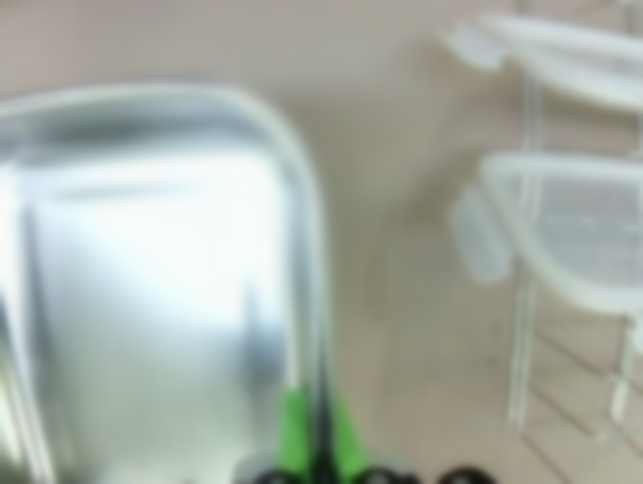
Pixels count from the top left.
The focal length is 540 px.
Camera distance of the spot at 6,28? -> about 29.3 cm
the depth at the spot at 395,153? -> about 31.8 cm
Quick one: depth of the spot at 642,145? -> about 32.1 cm
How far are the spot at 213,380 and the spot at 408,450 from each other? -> about 14.6 cm
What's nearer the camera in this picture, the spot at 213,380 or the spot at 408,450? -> the spot at 213,380
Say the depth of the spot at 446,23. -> about 30.7 cm
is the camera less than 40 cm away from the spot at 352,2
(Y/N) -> Y
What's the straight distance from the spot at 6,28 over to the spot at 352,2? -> about 22.2 cm
